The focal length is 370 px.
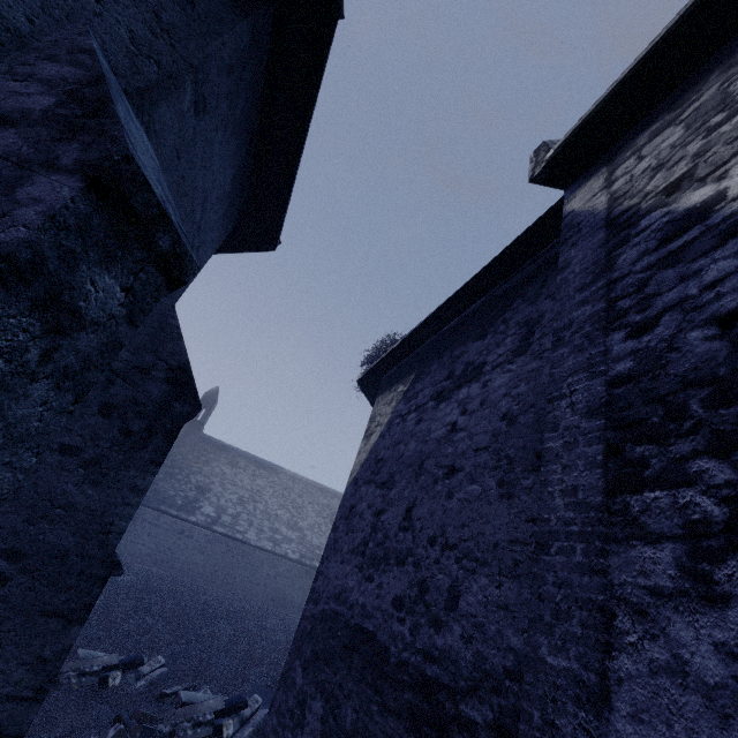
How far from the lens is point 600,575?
5.74ft

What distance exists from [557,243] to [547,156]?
54.1 inches

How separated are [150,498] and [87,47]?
2549 centimetres

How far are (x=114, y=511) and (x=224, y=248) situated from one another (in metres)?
4.71

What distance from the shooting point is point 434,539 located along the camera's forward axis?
13.9ft

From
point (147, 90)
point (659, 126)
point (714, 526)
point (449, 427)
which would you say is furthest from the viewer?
point (449, 427)

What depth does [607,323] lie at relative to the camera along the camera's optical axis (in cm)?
246

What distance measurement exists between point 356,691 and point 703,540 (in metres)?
4.36

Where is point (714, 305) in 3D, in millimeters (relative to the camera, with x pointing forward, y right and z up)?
(1859, 1740, 322)

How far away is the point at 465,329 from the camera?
6.15 metres

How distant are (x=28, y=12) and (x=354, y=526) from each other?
22.0 feet

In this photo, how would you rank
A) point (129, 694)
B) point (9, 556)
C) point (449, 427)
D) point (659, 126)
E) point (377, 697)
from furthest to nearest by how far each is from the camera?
point (129, 694)
point (449, 427)
point (377, 697)
point (9, 556)
point (659, 126)

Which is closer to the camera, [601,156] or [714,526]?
[714,526]

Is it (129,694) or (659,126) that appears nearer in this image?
(659,126)

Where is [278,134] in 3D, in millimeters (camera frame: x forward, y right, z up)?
(4758, -1167, 3026)

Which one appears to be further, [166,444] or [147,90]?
[166,444]

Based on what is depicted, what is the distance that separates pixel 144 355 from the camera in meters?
4.39

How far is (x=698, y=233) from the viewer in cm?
214

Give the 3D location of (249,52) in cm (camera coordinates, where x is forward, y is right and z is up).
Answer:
(370, -120, 317)

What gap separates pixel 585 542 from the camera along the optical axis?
189 cm

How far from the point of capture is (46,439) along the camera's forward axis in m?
1.57

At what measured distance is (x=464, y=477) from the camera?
4262mm

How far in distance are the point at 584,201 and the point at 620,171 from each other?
35 cm
